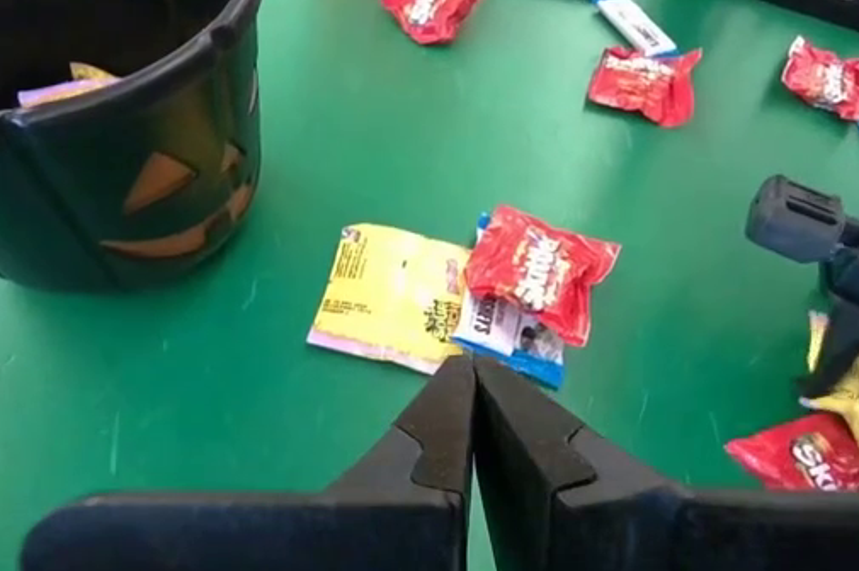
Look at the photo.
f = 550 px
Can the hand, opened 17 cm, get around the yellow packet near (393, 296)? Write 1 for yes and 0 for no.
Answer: 1
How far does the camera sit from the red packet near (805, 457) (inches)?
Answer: 10.6 in
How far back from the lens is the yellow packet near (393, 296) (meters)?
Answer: 0.287 m
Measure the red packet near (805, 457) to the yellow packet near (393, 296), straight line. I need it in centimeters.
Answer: 22.0 cm
